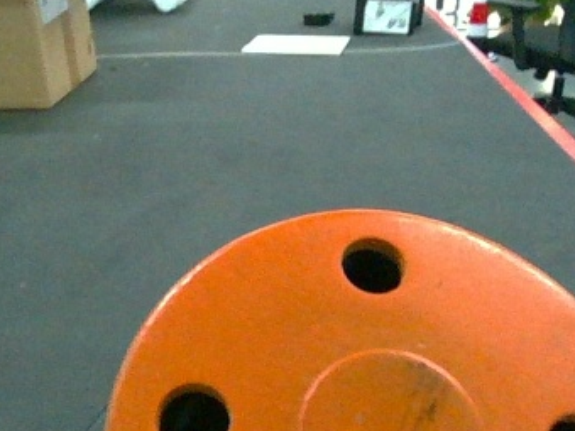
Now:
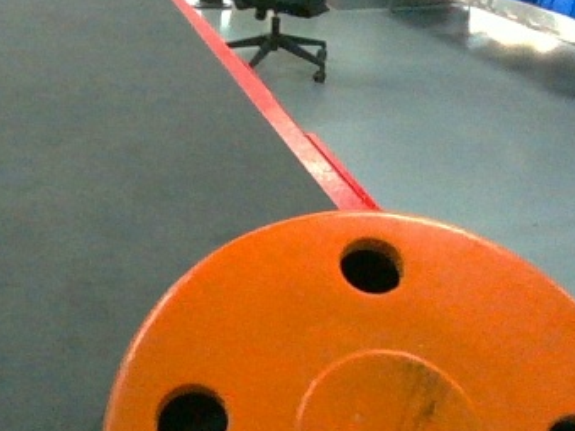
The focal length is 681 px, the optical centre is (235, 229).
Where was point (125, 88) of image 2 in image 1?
[496, 225]
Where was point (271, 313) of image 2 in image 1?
moved
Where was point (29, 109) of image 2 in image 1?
hidden
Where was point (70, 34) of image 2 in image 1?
[404, 138]
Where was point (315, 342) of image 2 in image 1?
moved
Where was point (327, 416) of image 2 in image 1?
moved
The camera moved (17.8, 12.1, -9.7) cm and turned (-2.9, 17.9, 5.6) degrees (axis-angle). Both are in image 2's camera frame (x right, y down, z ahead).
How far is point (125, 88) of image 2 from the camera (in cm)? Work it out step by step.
In image 1: (496, 225)
Lens distortion: small
Without the rotation = (496, 225) rotated by (2.9, -17.9, -5.6) degrees = (269, 178)
Disparity in x = 269 - 125 = 144 px
Pixels from centre = 269 - 235 = 34 px
Depth = (focal length * move right - pixels from centre * move ahead) / disparity = (681 * 17.8 - 34 * (-9.7)) / 144 = (12121.8 - (-329.8)) / 144 = 12451.6 / 144 = 86.5 cm
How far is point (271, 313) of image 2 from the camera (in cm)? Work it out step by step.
In image 1: it moved, so can't triangulate
Depth by eye: about 7.8 cm
